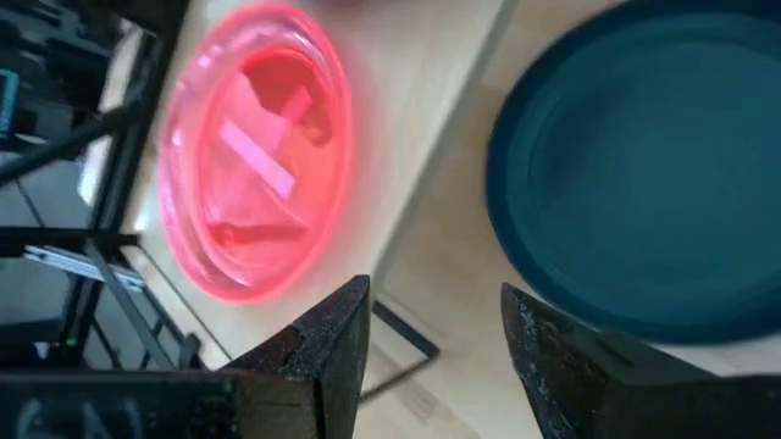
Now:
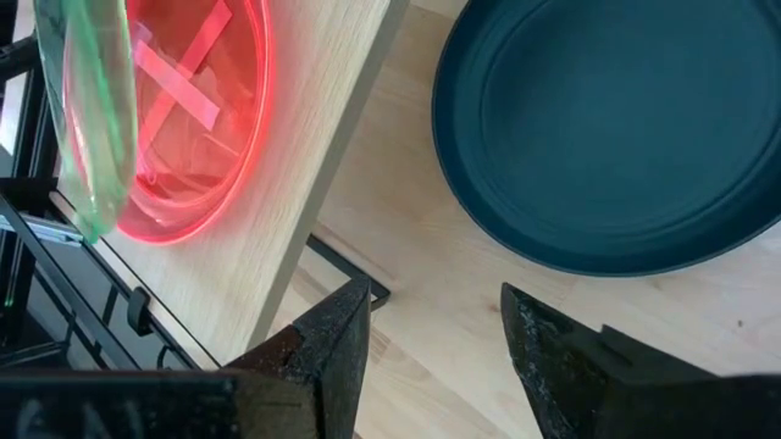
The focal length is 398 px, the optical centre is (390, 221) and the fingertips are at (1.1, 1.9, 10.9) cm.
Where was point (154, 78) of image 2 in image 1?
[238, 152]
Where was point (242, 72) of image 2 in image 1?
[318, 150]
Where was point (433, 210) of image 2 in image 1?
[485, 272]
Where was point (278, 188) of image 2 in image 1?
[351, 255]
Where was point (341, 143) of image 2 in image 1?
[415, 201]
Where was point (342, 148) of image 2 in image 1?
[416, 205]
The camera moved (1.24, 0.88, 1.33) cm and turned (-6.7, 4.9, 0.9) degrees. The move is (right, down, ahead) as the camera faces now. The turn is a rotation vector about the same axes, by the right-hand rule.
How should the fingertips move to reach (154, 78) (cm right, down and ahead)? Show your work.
In image 1: (238, 152)
Lens distortion: small
Without the rotation = (238, 152) rotated by (6.7, -4.9, -0.9) degrees = (191, 102)
Disparity in x = 191 - 154 = 37 px
Pixels from centre = 191 - 390 = -199 px
Depth = (focal length * move right - pixels from centre * move ahead) / disparity = (398 * 1.24 - (-199) * 1.33) / 37 = (493.52 - (-264.67)) / 37 = 758.19 / 37 = 20.5 cm
Right of the camera ≈ -12.3 cm
Down from the camera ≈ -7.5 cm
From the fingertips = (right, down, depth) - fingertips = (-12.3, -7.5, 20.5) - (1.1, 1.9, 10.9) = (-13.4, -9.4, 9.6) cm
Between the fingers? no
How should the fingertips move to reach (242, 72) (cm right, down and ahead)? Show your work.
In image 1: (318, 150)
Lens distortion: small
Without the rotation = (318, 150) rotated by (6.7, -4.9, -0.9) degrees = (278, 100)
Disparity in x = 278 - 242 = 36 px
Pixels from centre = 278 - 390 = -112 px
Depth = (focal length * move right - pixels from centre * move ahead) / disparity = (398 * 1.24 - (-112) * 1.33) / 36 = (493.52 - (-148.96)) / 36 = 642.48 / 36 = 17.8 cm
Right of the camera = (x - centre x) * depth / focal length = (242 - 390) * 17.8 / 398 = -6.6 cm
Down from the camera = (y - centre y) * depth / focal length = (72 - 221) * 17.8 / 398 = -6.7 cm
From the fingertips = (right, down, depth) - fingertips = (-6.6, -6.7, 17.8) - (1.1, 1.9, 10.9) = (-7.7, -8.6, 6.9) cm
Between the fingers? no
